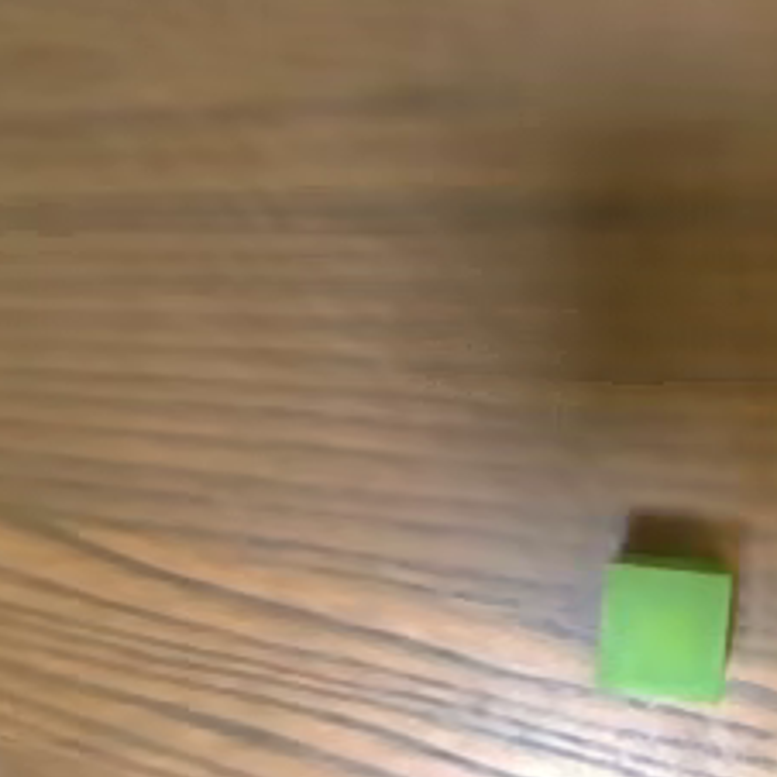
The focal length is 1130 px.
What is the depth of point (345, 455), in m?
0.28
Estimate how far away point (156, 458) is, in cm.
28.9
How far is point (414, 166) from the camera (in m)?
0.28
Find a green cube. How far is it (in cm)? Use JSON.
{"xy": [665, 624], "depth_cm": 24.1}
